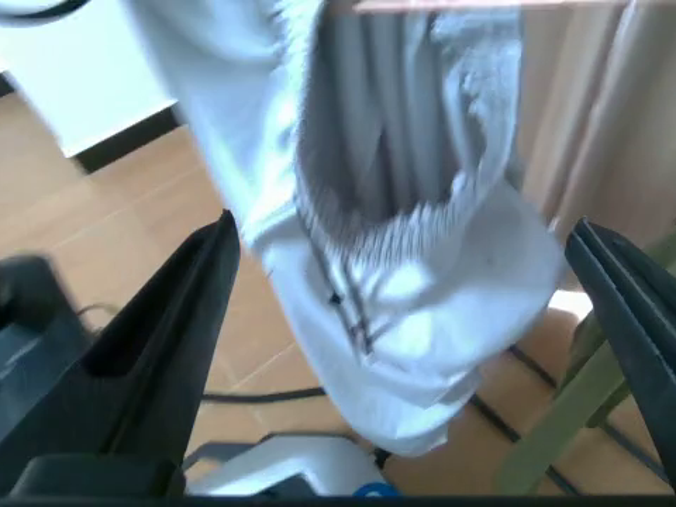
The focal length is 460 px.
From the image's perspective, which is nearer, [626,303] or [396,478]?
[626,303]

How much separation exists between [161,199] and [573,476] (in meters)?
1.45

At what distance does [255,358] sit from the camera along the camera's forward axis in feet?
3.96

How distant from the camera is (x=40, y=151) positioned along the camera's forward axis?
1.91 meters

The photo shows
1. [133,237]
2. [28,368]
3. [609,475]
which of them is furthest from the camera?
[133,237]

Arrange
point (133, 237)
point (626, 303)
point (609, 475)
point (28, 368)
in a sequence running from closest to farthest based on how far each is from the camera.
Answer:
point (626, 303) → point (28, 368) → point (609, 475) → point (133, 237)

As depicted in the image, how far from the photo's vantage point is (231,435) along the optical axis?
1109mm

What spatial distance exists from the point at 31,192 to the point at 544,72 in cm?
182.0

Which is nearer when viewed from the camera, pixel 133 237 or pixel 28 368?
pixel 28 368

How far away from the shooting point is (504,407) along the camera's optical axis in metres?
0.98

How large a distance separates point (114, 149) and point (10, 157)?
0.50m

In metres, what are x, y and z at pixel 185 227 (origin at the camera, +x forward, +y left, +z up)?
(1.528, 0.491, 0.085)

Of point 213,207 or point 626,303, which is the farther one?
point 213,207

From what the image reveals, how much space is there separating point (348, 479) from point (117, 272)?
3.436ft

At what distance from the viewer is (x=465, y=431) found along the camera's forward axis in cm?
97.6

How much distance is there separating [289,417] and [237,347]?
24.7 centimetres

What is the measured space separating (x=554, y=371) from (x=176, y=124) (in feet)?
5.19

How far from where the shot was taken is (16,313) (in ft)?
1.57

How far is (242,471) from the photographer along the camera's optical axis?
0.79 meters

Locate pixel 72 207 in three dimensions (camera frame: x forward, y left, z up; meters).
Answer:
(1.682, 0.933, 0.162)

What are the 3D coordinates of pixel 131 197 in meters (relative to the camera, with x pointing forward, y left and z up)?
(1.649, 0.714, 0.194)

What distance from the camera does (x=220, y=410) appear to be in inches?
45.18

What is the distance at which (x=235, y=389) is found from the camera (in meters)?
1.17
